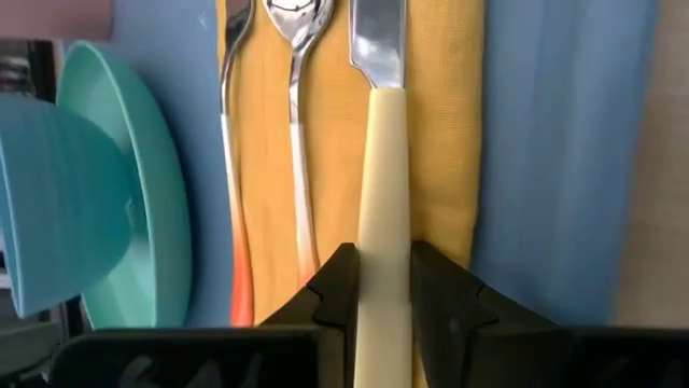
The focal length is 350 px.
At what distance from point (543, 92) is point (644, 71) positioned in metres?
0.019

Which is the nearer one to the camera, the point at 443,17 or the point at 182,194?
the point at 443,17

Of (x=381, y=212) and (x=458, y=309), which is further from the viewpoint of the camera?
(x=381, y=212)

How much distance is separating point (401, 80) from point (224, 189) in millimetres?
128

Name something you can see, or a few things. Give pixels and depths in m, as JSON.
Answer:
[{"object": "fork", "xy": [229, 162], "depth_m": 0.169}, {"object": "spoon", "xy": [299, 128], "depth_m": 0.131}, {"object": "napkin", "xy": [452, 128], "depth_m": 0.094}, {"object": "cream-handled knife", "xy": [379, 140], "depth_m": 0.100}]

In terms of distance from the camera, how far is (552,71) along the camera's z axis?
8.1 cm

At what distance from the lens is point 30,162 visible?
19.3cm

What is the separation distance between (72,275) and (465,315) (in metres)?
0.249

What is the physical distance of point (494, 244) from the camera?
0.096 meters

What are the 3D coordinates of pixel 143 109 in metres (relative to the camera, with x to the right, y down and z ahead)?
(-0.120, -0.051, 0.205)

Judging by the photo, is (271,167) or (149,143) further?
(149,143)

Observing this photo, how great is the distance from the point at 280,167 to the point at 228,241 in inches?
2.93

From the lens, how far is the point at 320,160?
5.07 inches

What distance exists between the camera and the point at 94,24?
28.6 centimetres

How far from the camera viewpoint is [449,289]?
72 millimetres

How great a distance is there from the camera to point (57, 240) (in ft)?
0.659

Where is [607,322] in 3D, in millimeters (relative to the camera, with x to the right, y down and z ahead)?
(62, 30, 81)

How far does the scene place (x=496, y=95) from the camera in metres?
0.092
